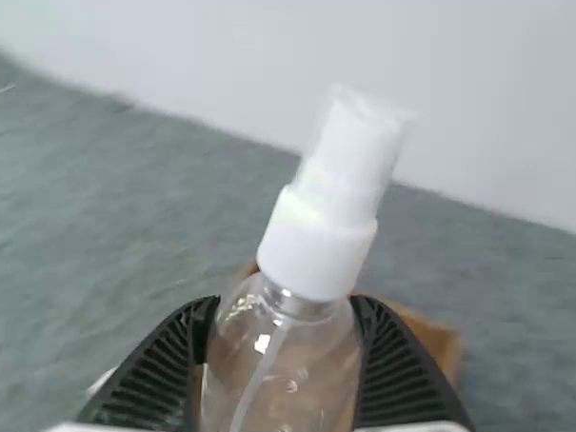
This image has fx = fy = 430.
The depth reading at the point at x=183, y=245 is 38 centimetres.
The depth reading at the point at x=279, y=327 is 11 centimetres.
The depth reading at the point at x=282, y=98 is 49 centimetres.
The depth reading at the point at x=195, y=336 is 11 centimetres.
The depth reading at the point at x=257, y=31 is 45 centimetres.
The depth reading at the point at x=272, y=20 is 43 centimetres.
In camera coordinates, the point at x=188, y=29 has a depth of 48 centimetres.
